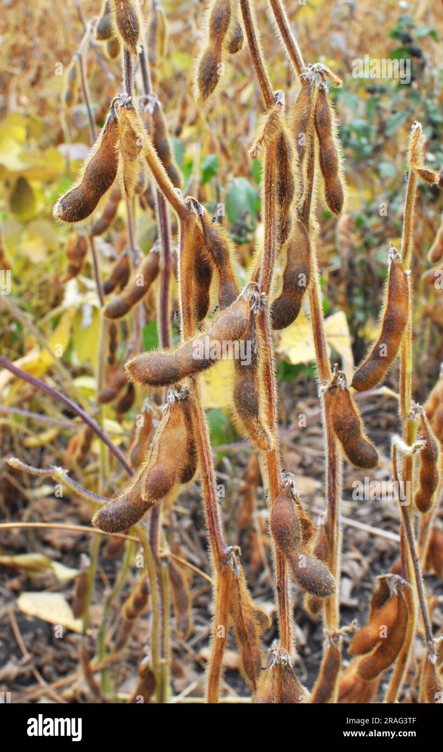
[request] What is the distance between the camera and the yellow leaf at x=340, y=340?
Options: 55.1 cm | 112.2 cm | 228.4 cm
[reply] 55.1 cm
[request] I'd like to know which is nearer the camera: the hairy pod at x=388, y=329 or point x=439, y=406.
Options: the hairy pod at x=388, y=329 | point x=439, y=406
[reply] the hairy pod at x=388, y=329
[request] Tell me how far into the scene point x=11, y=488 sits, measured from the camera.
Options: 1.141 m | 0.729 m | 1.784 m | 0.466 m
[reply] 0.729 m
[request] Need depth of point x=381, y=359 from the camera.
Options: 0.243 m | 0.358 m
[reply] 0.358 m
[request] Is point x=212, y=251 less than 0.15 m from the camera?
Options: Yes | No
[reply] No
